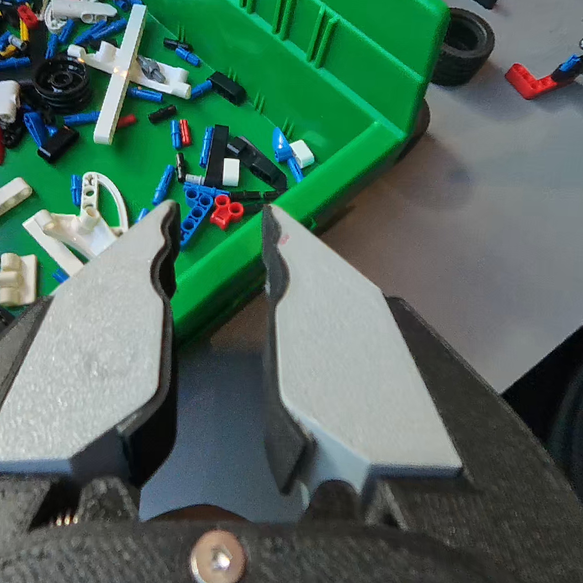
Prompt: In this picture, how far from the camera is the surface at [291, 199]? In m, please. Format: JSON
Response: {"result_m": 0.179}

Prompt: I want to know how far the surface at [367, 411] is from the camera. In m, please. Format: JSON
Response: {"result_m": 0.075}

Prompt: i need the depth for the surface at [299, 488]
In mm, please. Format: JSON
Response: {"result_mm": 182}

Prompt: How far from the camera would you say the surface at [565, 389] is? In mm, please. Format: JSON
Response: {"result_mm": 241}

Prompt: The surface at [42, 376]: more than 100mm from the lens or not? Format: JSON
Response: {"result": false}

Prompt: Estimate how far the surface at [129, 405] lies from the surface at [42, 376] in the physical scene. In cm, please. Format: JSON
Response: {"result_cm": 1.7}

